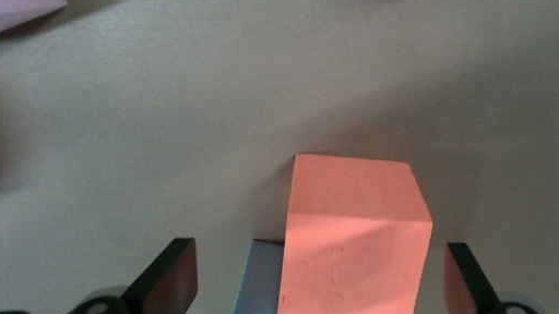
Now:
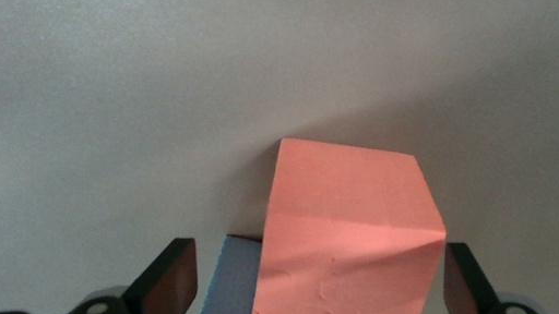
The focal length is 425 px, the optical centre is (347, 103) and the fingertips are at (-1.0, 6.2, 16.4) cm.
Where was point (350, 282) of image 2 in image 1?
[357, 268]
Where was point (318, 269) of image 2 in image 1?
[331, 258]
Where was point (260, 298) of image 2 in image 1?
[285, 284]
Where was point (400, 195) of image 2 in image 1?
[395, 195]
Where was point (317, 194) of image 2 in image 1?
[327, 197]
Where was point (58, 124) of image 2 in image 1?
[111, 152]
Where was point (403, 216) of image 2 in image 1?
[398, 211]
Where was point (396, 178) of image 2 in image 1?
[393, 181]
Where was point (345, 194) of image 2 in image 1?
[350, 196]
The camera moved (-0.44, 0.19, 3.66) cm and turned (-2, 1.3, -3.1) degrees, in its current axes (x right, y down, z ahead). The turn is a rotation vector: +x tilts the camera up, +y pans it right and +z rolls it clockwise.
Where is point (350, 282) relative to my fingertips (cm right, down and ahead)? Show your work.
In image 1: (357, 268)
Lens distortion: small
With the camera's turn undone = (357, 268) rotated by (2, -1.3, 3.1) degrees = (339, 251)
Parallax in y = 251 − 282 = -31 px
Pixels from centre = 251 − 103 = 148 px
Depth = (focal length × move down − pixels from centre × move ahead) / parallax = (425 × 0.19 − 148 × 3.66) / (-31) = (80.75 − 541.68) / (-31) = -460.93 / (-31) = 14.9 cm
Right of the camera = (x − centre x) × depth / focal length = (350 − 347) × 14.9 / 425 = 0.1 cm
Down from the camera = (y − centre y) × depth / focal length = (282 − 103) × 14.9 / 425 = 6.3 cm
Offset = (right, down, depth) − fingertips = (0.1, 6.3, 14.9) − (-1.0, 6.2, 16.4) = (1.1, 0.1, -1.5) cm
If I closed now, would that point be between the fingertips? yes
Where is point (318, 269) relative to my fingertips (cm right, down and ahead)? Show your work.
In image 1: (331, 258)
Lens distortion: small
With the camera's turn undone = (331, 258) rotated by (2, -1.3, 3.1) degrees = (314, 240)
Parallax in y = 240 − 269 = -29 px
Pixels from centre = 240 − 103 = 137 px
Depth = (focal length × move down − pixels from centre × move ahead) / parallax = (425 × 0.19 − 137 × 3.66) / (-29) = (80.75 − 501.42) / (-29) = -420.67 / (-29) = 14.5 cm
Right of the camera = (x − centre x) × depth / focal length = (318 − 347) × 14.5 / 425 = -1.0 cm
Down from the camera = (y − centre y) × depth / focal length = (269 − 103) × 14.5 / 425 = 5.7 cm
Offset = (right, down, depth) − fingertips = (-1.0, 5.7, 14.5) − (-1.0, 6.2, 16.4) = (0.0, -0.5, -1.9) cm
If I closed now, would that point be between the fingertips? yes
